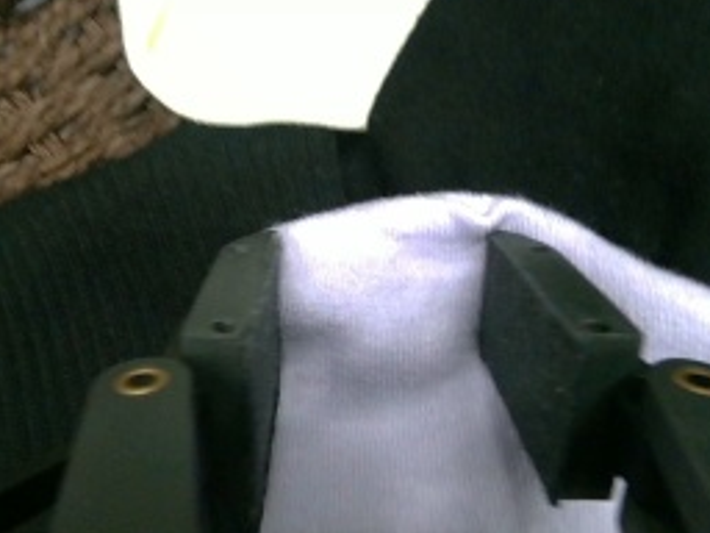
> How much distance separates the camera from the black cloth at pixel (630, 81)? Use inches. Answer in JSON.
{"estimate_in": 4.1}
> Along the viewing direction, how far away is the lilac cloth at pixel (384, 373)? Use inches. Answer in JSON.
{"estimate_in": 3.7}
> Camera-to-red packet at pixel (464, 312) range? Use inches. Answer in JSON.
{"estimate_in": null}
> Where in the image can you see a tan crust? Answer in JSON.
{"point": null}
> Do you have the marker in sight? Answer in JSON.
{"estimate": false}
